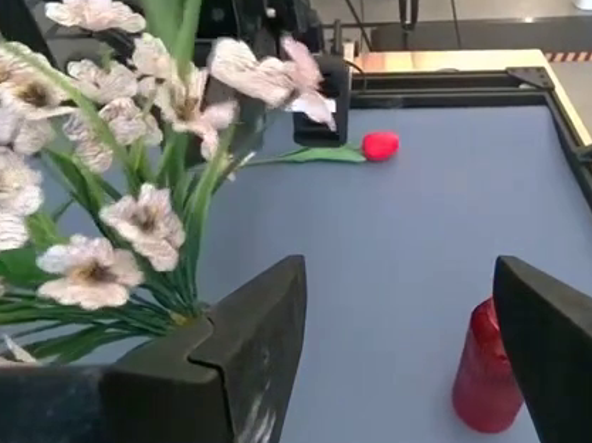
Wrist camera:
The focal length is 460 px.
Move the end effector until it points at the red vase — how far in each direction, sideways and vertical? 80 millimeters right, 186 millimeters down
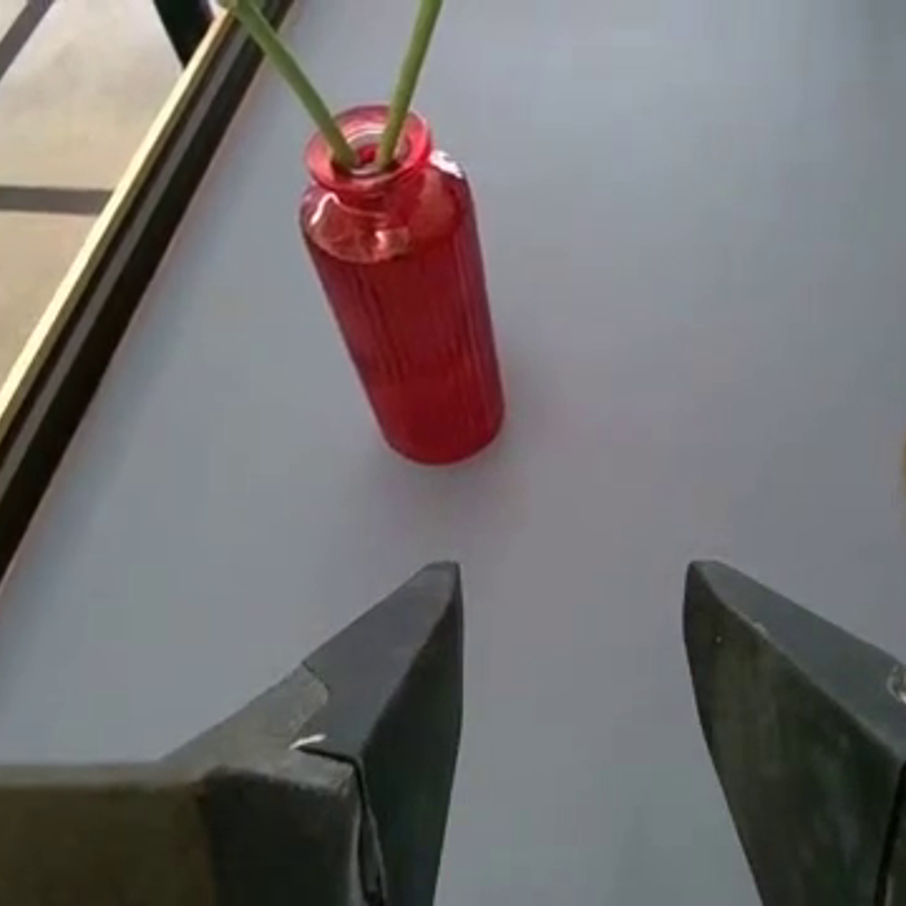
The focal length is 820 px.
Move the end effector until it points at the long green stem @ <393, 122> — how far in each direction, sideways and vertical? 38 millimeters left, 66 millimeters up
